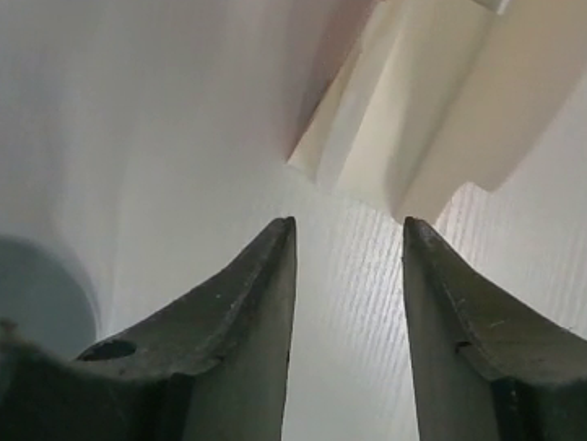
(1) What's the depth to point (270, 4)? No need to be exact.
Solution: 268 millimeters
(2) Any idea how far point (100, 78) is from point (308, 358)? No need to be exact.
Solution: 155 millimeters
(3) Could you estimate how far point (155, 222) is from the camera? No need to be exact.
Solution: 287 millimeters
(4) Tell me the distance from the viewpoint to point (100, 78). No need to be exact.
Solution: 274 millimeters
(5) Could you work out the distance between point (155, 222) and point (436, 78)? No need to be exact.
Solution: 139 millimeters
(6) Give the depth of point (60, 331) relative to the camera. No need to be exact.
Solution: 296 millimeters
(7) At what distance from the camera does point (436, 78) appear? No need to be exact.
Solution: 274 millimeters
